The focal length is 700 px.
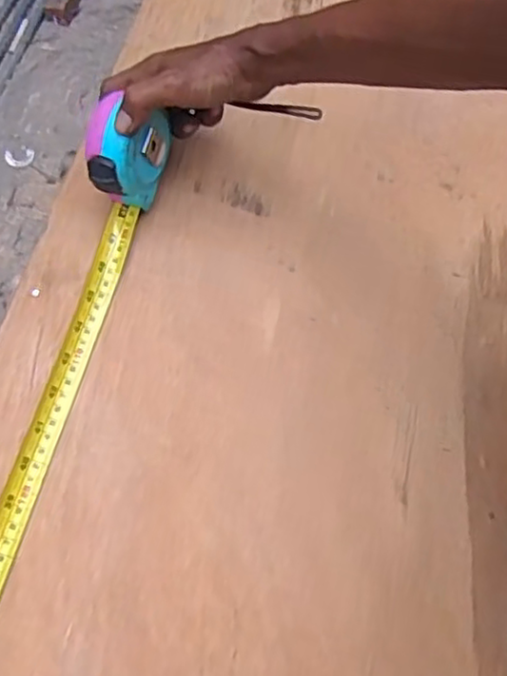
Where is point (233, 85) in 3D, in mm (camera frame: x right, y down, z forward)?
(-14, -177, 471)

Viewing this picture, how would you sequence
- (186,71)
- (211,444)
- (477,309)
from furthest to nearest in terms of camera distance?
1. (477,309)
2. (211,444)
3. (186,71)

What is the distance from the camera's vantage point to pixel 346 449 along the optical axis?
0.540 metres

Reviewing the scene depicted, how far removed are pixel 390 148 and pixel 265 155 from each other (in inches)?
4.80

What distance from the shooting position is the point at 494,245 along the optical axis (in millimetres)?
627

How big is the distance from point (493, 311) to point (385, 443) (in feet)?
0.513

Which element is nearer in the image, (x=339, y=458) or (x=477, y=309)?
(x=339, y=458)

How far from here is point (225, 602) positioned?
19.14 inches

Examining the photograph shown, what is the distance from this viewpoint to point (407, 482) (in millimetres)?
540

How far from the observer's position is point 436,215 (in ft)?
2.041

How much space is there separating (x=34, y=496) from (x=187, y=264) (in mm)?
202

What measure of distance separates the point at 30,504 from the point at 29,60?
575 mm

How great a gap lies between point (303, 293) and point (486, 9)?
0.267m

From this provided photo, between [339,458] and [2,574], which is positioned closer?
[2,574]

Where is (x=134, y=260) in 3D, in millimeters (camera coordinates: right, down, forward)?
(-94, -62, 548)

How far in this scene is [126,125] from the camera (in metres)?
0.469

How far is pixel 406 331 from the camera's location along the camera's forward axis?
0.579 m

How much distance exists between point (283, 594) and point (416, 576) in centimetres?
9.6

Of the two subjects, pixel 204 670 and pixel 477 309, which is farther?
pixel 477 309

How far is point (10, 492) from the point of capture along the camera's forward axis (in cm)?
47.5

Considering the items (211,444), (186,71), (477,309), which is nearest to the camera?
(186,71)

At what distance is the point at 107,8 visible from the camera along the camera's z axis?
85.0 cm

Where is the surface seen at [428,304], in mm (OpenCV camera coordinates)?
(146, -29, 592)
